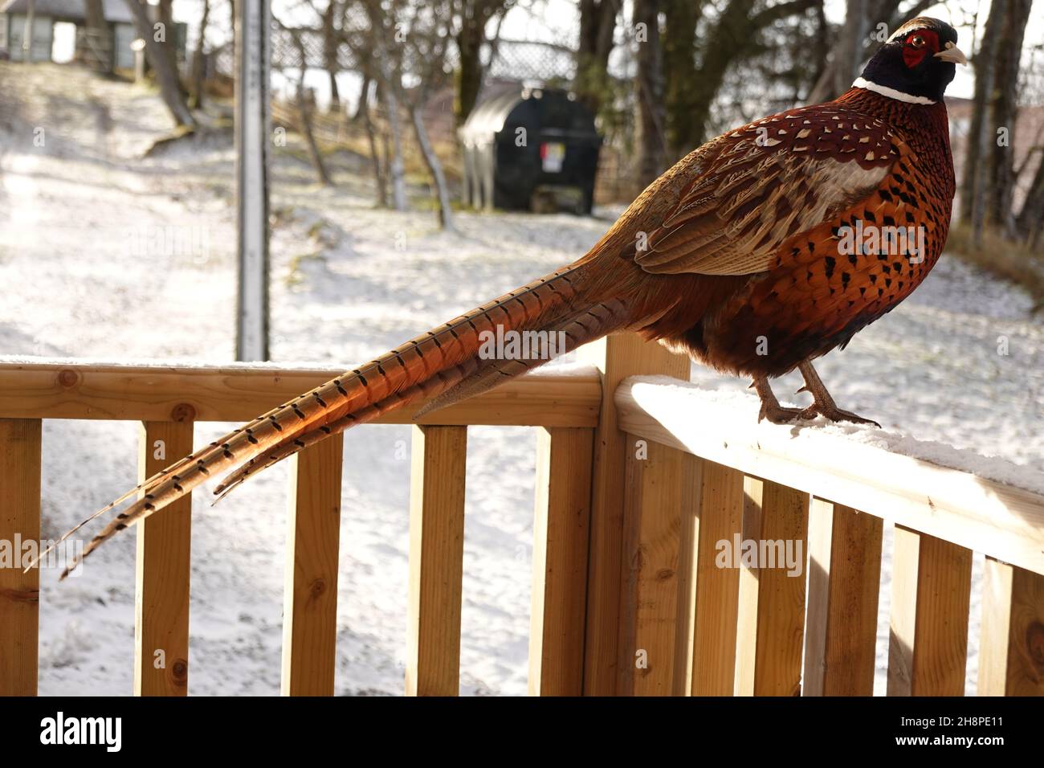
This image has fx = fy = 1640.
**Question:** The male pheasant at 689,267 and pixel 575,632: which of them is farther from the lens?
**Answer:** pixel 575,632

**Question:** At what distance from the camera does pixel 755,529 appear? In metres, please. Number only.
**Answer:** 1.42

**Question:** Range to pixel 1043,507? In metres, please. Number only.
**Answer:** 1.05

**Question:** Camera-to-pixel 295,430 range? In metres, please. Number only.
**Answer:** 1.14

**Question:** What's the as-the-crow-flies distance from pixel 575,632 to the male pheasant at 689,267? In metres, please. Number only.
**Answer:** 0.47

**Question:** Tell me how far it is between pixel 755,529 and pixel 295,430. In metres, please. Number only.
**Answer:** 0.47

